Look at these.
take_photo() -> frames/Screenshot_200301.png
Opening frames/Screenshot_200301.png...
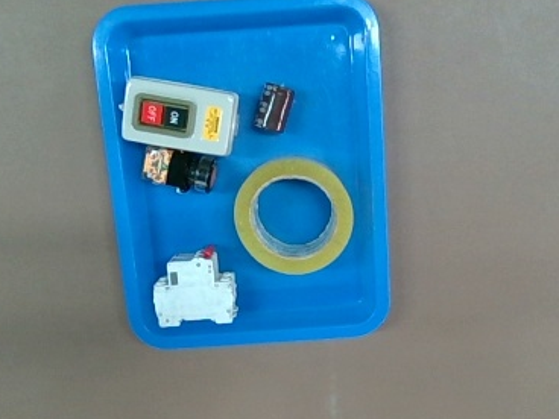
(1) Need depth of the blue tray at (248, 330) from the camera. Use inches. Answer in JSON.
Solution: {"value_in": 23.4}
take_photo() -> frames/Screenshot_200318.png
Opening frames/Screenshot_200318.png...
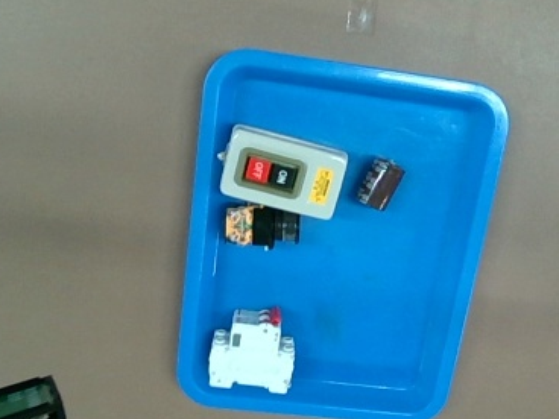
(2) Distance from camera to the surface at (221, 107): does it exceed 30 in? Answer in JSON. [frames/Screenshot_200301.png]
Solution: {"value": false}
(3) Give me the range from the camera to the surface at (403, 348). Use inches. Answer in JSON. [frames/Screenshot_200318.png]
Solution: {"value_in": 23.0}
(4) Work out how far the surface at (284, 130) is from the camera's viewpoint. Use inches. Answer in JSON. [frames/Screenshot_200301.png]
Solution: {"value_in": 23.1}
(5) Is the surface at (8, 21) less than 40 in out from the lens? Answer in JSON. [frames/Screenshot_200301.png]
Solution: {"value": true}
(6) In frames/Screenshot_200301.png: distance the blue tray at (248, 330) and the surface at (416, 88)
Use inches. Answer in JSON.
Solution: {"value_in": 11.5}
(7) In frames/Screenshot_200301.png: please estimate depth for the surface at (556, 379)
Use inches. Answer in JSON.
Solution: {"value_in": 24.7}
